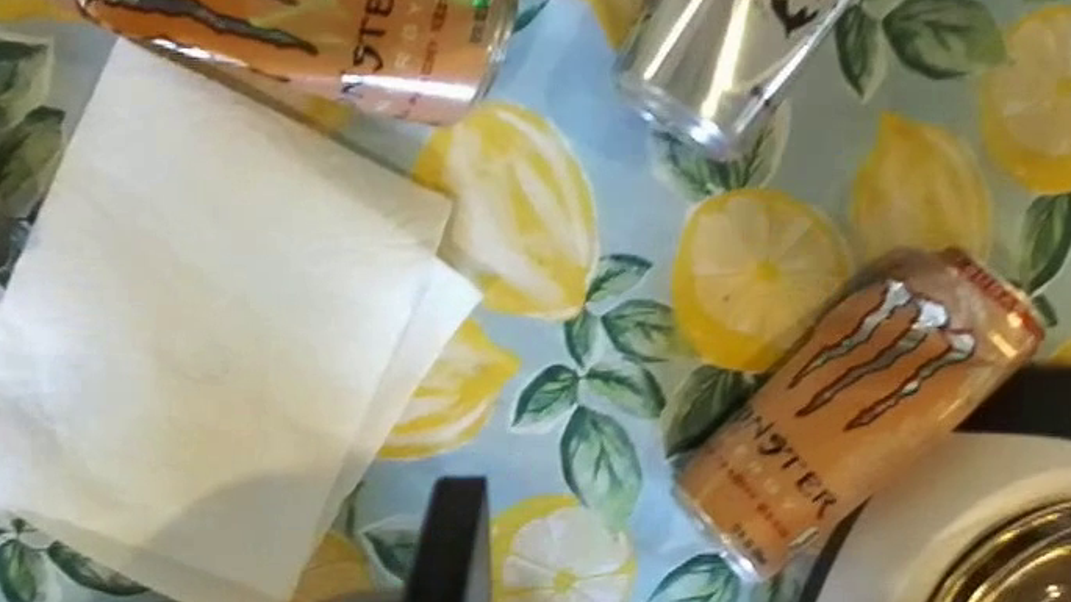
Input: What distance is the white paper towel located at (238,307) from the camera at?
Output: around 17.0 inches
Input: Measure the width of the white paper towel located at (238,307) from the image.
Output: around 5.7 inches
